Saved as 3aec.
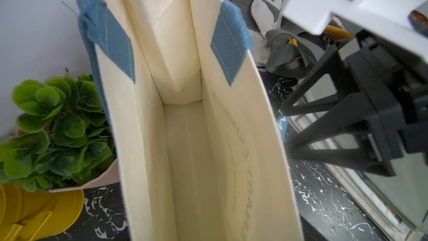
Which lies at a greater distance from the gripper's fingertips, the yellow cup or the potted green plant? The yellow cup.
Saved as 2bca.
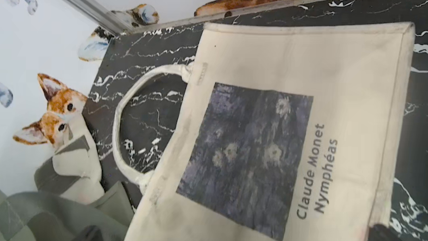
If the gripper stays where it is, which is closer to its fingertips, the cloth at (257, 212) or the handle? The cloth.
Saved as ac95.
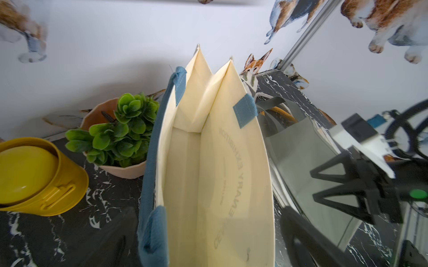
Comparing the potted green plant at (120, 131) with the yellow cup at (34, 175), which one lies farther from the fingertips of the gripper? The yellow cup.
